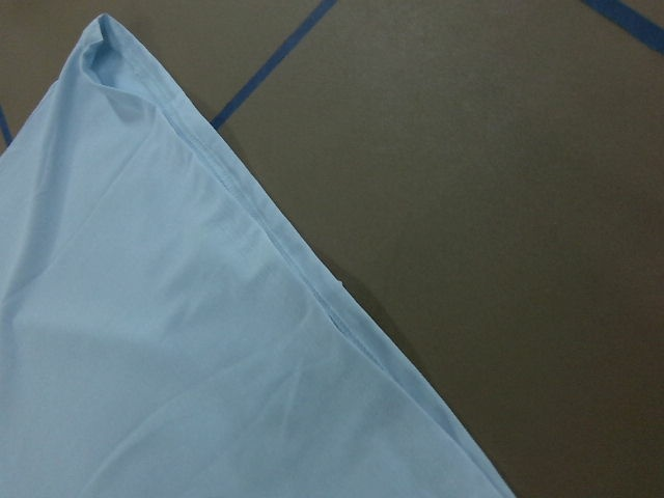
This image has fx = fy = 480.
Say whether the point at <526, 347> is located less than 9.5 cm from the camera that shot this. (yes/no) No.
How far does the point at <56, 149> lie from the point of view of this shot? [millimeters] Depth: 431 mm.
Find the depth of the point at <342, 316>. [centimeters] I'd estimate 26.6 cm.
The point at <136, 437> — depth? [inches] Roughly 12.5 in.
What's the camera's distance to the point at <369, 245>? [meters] Depth: 0.271 m.
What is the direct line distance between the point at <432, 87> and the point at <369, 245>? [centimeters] That's roughly 9.7 cm.
